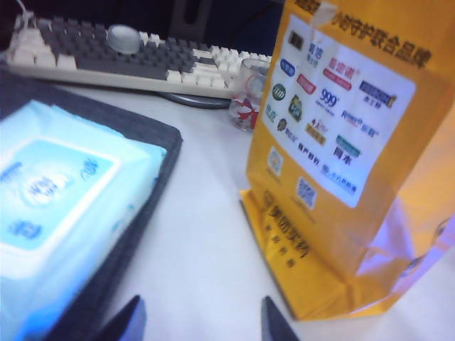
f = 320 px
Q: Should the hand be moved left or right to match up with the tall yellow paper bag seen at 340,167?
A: right
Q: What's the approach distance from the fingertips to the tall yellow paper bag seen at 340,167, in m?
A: 0.108
